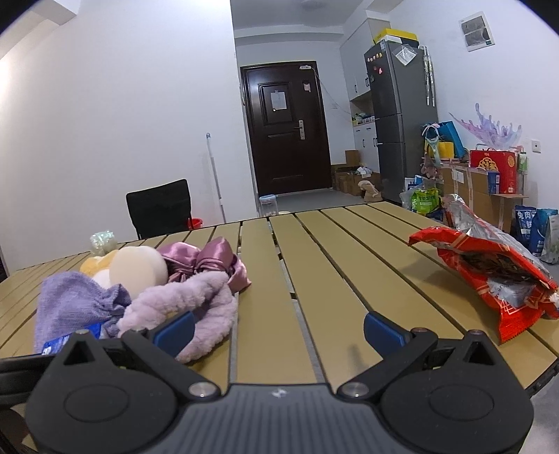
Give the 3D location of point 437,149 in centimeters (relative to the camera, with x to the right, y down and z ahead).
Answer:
(139.8, -91.6, 187.9)

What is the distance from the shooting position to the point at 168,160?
1585 mm

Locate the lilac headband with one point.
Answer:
(189,307)

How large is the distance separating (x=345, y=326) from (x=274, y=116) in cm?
405.7

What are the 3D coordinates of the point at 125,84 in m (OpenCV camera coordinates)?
(-1.122, -1.215, 1.335)

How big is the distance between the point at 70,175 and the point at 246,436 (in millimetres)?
2287

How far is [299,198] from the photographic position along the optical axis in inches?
142.74

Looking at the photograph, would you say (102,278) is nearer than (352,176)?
Yes

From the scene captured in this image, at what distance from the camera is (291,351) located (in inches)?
7.25

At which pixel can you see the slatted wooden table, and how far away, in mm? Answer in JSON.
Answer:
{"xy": [328, 262], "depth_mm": 321}

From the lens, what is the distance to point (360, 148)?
12.235ft

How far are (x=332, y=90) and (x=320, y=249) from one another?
4173mm

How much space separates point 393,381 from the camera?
61mm

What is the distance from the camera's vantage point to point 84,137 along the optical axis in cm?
140.6

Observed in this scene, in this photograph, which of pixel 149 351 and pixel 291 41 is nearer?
pixel 149 351

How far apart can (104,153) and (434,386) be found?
209.8 cm

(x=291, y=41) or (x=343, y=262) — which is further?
(x=291, y=41)

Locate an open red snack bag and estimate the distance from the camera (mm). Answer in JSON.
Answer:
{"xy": [489, 276], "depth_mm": 176}

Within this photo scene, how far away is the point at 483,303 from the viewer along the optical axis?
18.4 centimetres

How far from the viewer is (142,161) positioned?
155.6cm
